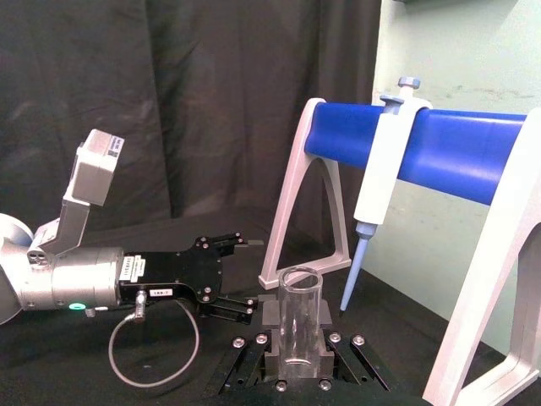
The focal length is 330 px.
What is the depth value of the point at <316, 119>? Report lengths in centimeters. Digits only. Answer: 44.9
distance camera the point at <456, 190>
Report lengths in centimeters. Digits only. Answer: 27.4
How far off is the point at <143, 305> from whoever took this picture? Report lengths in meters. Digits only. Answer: 0.307
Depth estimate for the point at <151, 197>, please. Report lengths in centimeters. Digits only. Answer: 73.8
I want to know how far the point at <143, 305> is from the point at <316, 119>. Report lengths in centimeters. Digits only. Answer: 31.0
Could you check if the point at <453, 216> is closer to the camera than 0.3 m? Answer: No
